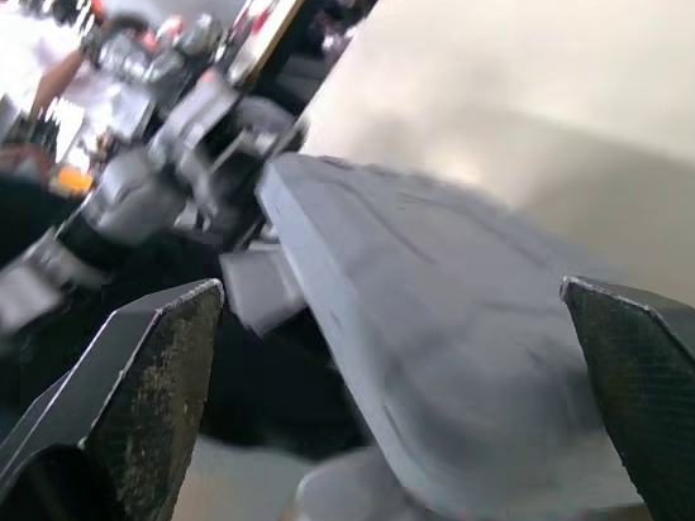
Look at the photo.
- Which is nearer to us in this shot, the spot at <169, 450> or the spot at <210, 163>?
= spot at <169, 450>
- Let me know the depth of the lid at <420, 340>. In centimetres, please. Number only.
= 9.4
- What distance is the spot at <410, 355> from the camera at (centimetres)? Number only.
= 9.1
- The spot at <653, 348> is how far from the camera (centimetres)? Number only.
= 7.1
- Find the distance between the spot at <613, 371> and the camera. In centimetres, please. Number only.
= 8.0
